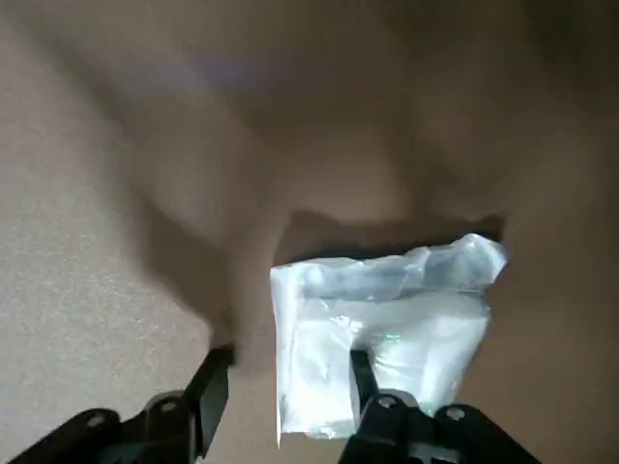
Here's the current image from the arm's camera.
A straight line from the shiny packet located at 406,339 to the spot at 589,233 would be 10.1 centimeters long.
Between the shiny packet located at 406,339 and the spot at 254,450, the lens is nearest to the shiny packet located at 406,339.
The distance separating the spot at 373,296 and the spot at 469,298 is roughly 3.9 centimeters.
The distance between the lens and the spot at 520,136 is 13.4 centimeters.
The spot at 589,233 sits 16.8 centimeters from the camera.
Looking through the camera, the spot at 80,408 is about 15.3 centimeters away.
